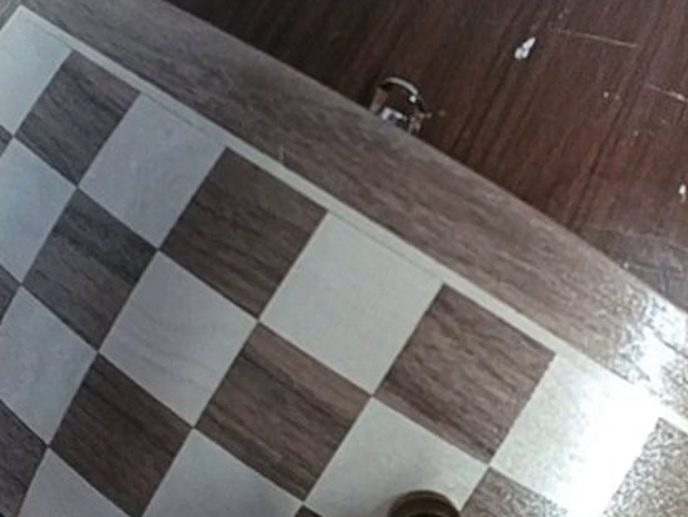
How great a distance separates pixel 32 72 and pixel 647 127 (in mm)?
184

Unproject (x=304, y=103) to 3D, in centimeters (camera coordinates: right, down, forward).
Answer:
(-1.0, -3.7, 13.3)

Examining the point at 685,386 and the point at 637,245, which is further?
the point at 637,245

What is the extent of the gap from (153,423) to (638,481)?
115 mm

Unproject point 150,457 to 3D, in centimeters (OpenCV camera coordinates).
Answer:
(-4.7, 4.7, 12.3)

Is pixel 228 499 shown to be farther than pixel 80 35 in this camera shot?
No

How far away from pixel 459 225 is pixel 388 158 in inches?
0.89

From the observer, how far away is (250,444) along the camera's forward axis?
0.122 meters

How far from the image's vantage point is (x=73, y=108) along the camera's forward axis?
0.140 m

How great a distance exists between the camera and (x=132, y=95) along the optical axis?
13.8 centimetres

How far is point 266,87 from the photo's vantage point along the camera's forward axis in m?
0.134

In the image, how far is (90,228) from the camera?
0.439 feet

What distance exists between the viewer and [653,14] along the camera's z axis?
15.2cm

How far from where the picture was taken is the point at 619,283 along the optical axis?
0.119 m

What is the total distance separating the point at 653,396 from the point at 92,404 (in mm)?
135

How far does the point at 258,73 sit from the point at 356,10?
0.047 m

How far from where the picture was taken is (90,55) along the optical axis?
5.60 inches

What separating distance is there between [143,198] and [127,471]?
0.218 feet

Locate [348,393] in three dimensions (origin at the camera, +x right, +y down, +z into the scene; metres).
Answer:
(0.001, 0.030, 0.121)

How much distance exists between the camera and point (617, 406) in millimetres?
114
